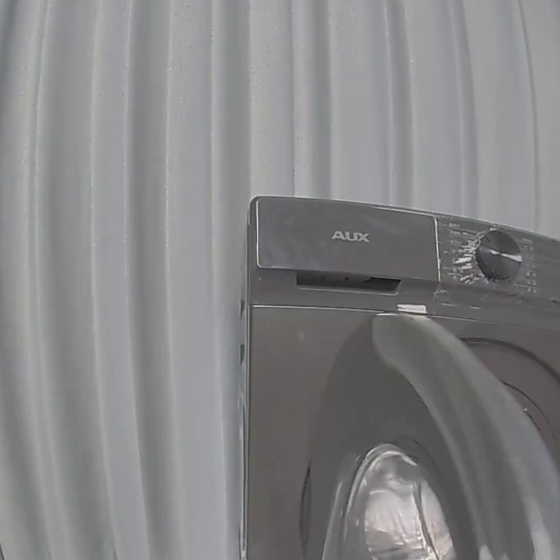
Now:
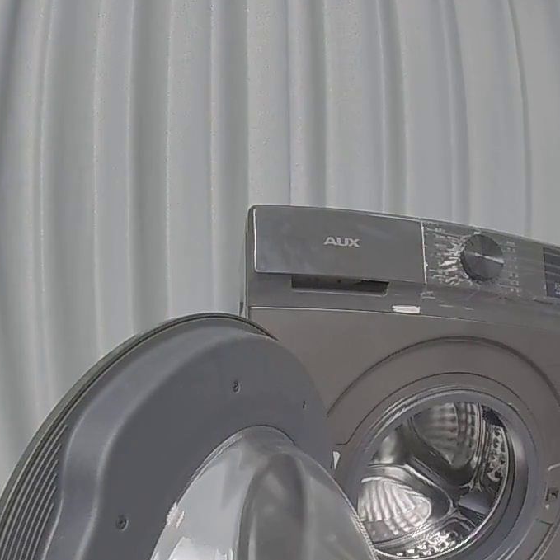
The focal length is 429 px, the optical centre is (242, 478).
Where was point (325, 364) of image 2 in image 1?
[331, 366]
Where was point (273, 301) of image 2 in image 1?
[276, 299]
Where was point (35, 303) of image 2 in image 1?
[29, 301]
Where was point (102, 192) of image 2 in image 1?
[99, 187]
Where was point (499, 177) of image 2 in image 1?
[507, 175]
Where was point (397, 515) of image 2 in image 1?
[400, 526]
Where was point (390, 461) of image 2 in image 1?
[394, 473]
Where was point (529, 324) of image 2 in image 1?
[546, 326]
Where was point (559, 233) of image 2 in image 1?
out of view
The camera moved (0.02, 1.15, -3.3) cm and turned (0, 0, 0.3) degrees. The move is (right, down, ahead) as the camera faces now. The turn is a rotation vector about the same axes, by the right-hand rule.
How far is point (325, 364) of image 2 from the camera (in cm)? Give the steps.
Same point in image 1: (331, 366)
Lens distortion: small
With the camera's turn undone = (331, 366) rotated by (0, 0, -0.3) degrees = (330, 366)
Shift in x = 330 - 325 = 5 px, too small to triangulate
Depth: about 52.1 cm
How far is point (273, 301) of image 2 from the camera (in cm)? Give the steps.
Same point in image 1: (276, 299)
Lens distortion: too large to triangulate
Depth: about 49.4 cm
